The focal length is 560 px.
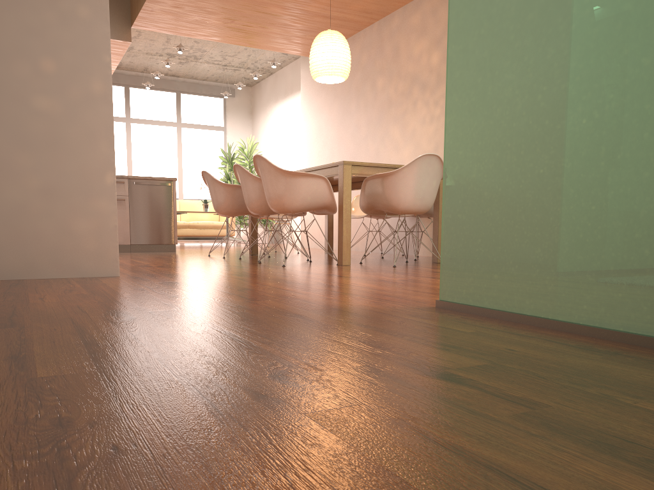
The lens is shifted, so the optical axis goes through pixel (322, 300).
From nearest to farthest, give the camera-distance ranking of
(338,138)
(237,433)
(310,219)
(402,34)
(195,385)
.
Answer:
(237,433) → (195,385) → (402,34) → (338,138) → (310,219)

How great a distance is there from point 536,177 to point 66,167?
2567 mm

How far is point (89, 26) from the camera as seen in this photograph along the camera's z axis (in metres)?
3.12

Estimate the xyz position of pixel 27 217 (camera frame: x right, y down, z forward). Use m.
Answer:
(-1.61, -0.45, 3.08)

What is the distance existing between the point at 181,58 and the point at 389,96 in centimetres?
540

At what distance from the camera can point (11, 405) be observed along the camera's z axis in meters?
0.90

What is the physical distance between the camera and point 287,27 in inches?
278

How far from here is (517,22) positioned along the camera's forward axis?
1686 millimetres

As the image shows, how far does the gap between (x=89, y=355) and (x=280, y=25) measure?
672cm

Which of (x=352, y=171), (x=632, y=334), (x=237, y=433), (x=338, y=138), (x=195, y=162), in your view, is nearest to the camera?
(x=237, y=433)

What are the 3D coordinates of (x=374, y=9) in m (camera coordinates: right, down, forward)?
(0.60, -3.33, 6.47)

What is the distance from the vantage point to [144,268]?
405cm

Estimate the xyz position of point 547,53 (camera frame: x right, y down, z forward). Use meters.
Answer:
(0.64, -0.70, 1.60)

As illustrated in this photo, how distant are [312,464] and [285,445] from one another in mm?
70

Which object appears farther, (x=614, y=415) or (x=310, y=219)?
(x=310, y=219)

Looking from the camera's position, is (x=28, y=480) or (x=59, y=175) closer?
(x=28, y=480)

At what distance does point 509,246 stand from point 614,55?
1.91 ft

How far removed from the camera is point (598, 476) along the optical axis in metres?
0.65

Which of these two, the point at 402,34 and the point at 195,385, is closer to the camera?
the point at 195,385

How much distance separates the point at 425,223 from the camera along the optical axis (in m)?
6.23

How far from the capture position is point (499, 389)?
1005 mm

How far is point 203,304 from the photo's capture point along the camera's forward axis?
6.93ft

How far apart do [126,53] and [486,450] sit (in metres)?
11.1
